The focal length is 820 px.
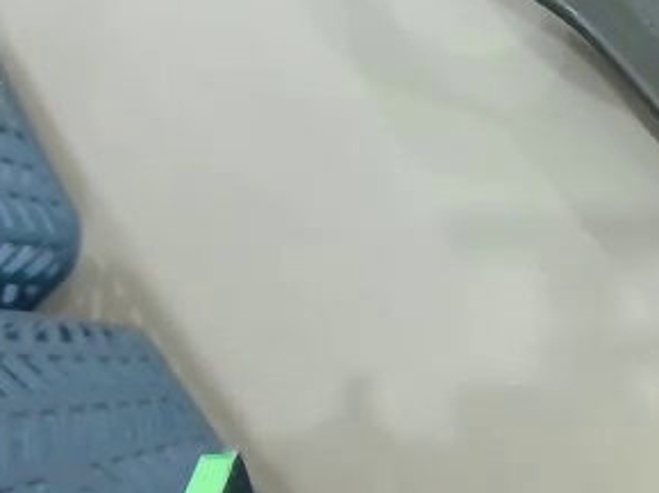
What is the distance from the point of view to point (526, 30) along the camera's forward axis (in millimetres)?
243

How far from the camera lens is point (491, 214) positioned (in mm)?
244

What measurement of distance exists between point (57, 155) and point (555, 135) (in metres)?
0.18

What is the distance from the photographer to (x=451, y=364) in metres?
0.24

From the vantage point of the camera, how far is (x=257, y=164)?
26.8cm

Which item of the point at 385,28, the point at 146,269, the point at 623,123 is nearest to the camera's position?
the point at 623,123

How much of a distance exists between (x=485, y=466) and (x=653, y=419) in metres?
0.05

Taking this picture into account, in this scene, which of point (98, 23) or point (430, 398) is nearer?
point (430, 398)

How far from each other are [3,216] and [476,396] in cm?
15.4

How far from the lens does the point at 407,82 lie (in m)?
0.25

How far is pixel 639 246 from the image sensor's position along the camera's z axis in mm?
229

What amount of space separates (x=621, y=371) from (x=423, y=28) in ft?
0.40

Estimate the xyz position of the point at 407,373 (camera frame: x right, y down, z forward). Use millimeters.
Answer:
(24, 39, 249)

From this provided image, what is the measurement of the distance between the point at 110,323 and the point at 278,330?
0.179 ft

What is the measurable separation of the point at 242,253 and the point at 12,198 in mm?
77

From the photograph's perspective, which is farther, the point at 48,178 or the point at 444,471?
the point at 48,178

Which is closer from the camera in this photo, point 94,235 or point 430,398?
point 430,398

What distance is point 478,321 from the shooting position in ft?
0.80

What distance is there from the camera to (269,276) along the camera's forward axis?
265 millimetres

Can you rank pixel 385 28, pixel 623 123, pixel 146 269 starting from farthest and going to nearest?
1. pixel 146 269
2. pixel 385 28
3. pixel 623 123

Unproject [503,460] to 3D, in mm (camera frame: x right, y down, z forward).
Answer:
(51, 64, 239)

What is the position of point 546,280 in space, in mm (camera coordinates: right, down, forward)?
(64, 10, 237)

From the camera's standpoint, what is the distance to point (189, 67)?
27.8 cm
